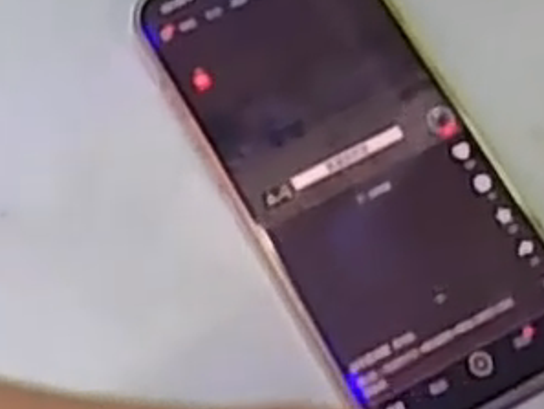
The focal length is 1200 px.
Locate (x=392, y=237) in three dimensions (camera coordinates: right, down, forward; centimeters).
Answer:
(3.6, 1.0, 37.2)

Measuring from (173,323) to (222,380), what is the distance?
0.022 metres

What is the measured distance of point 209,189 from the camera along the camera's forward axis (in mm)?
366

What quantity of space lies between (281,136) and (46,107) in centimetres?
7.6

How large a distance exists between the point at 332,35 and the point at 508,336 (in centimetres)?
10.8

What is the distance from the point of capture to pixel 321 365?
0.351 meters

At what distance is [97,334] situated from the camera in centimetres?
35.1

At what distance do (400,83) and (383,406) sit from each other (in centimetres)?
10.3

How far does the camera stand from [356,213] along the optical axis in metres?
0.373

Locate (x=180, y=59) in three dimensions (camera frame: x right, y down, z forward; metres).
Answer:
(-0.029, -0.046, 0.380)

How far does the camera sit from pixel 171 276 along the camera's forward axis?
1.171 feet

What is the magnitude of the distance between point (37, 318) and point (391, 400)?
0.347 ft

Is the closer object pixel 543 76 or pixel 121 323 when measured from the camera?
pixel 121 323

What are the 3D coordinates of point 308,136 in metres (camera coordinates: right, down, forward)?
(0.011, -0.021, 0.377)

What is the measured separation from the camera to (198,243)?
0.360 meters

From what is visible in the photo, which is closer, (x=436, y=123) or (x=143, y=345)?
(x=143, y=345)

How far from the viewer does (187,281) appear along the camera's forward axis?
35.6 centimetres

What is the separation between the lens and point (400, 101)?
0.385 m

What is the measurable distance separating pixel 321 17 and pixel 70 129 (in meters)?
0.090

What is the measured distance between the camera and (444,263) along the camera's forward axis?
0.371 meters
